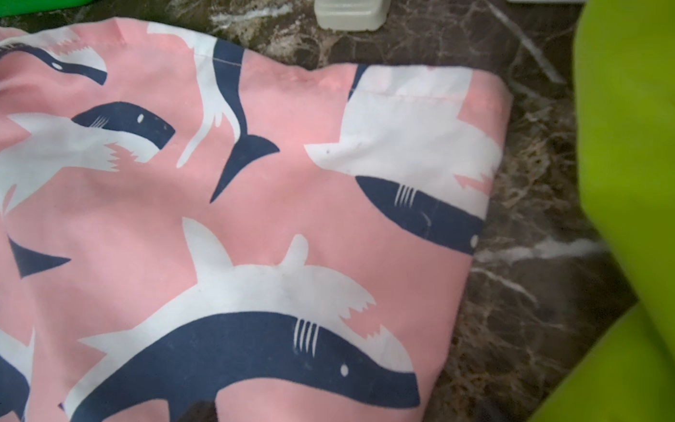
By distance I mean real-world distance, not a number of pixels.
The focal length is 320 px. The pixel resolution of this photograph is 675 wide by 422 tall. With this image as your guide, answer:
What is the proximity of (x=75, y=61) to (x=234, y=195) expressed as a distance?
0.415 feet

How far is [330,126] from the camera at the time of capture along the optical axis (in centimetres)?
14.2

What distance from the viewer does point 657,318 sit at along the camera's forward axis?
0.083m

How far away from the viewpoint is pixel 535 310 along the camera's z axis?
0.362 ft

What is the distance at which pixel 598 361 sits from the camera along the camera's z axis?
0.092 metres

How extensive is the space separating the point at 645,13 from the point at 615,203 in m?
0.043

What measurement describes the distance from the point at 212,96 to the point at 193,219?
0.059 metres

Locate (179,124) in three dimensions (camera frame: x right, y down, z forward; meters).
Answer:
(-0.082, -0.041, 0.172)

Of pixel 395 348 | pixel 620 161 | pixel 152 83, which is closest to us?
pixel 620 161

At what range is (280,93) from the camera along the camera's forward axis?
0.494 ft

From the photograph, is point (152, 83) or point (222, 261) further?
point (152, 83)

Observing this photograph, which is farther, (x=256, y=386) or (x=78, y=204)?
(x=78, y=204)

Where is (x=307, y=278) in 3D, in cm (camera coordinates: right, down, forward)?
(-1.2, 2.5, 12.5)

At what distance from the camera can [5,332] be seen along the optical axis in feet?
0.610

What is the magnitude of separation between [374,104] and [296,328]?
0.286ft

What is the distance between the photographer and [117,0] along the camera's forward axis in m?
0.207

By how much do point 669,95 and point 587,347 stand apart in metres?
0.073

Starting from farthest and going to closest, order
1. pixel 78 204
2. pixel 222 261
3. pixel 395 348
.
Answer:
pixel 78 204 > pixel 222 261 > pixel 395 348

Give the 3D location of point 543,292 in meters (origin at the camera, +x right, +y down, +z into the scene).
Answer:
(0.073, 0.027, 0.111)

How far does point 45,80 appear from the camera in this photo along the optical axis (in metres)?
0.197

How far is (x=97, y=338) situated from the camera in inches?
5.26

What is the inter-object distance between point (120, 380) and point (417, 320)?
12.0 cm

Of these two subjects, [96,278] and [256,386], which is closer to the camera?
[256,386]
